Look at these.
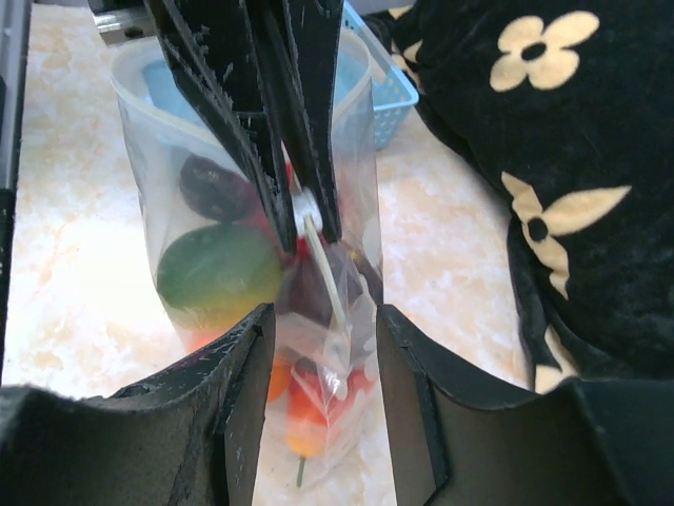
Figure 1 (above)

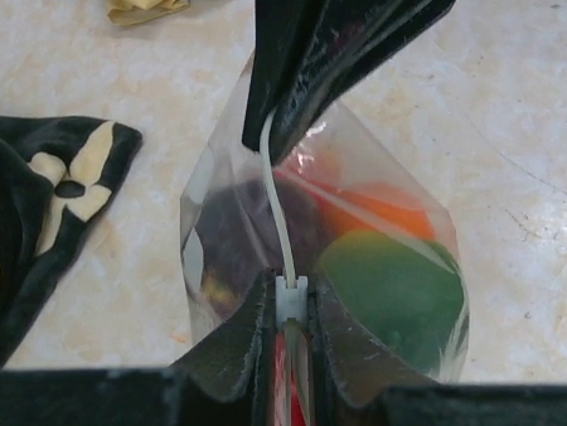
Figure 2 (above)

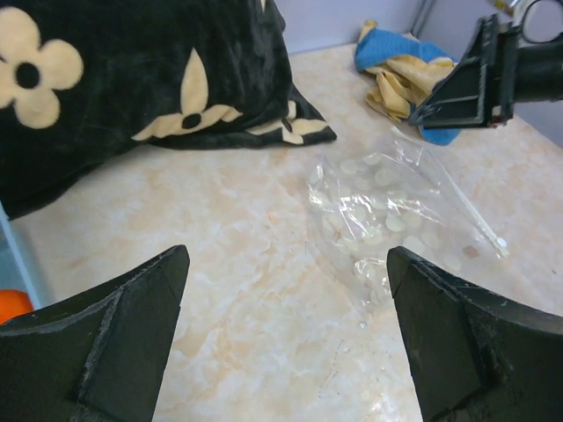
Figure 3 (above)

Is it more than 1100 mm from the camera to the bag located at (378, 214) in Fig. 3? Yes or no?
no

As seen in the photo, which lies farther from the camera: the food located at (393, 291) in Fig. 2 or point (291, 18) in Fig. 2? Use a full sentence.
Of the food located at (393, 291) in Fig. 2 and point (291, 18) in Fig. 2, the one with the larger depth is the food located at (393, 291) in Fig. 2.

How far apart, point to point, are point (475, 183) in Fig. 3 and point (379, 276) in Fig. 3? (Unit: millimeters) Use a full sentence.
The direct distance between point (475, 183) in Fig. 3 and point (379, 276) in Fig. 3 works out to 275 mm.

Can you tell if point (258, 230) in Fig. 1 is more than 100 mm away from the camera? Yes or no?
yes

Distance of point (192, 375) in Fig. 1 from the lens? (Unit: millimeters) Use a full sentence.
Relative to the camera, point (192, 375) in Fig. 1 sits at a depth of 84 mm.

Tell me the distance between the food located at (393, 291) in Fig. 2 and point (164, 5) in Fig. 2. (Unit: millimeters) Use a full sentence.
The Euclidean distance from the food located at (393, 291) in Fig. 2 to point (164, 5) in Fig. 2 measures 417 mm.

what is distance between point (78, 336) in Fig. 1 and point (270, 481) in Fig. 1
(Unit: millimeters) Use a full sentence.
The 3D distance between point (78, 336) in Fig. 1 and point (270, 481) in Fig. 1 comes to 196 mm.

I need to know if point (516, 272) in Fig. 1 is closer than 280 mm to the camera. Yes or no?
no

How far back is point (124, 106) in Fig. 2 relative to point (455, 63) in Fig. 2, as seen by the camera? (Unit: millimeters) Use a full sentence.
The depth gap between point (455, 63) in Fig. 2 and the farther point (124, 106) in Fig. 2 is 80 mm.

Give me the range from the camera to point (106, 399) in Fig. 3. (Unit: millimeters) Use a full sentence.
The estimated depth of point (106, 399) in Fig. 3 from the camera is 84 mm.

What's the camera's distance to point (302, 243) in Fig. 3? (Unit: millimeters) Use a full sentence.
The distance from the camera to point (302, 243) in Fig. 3 comes out to 466 mm.

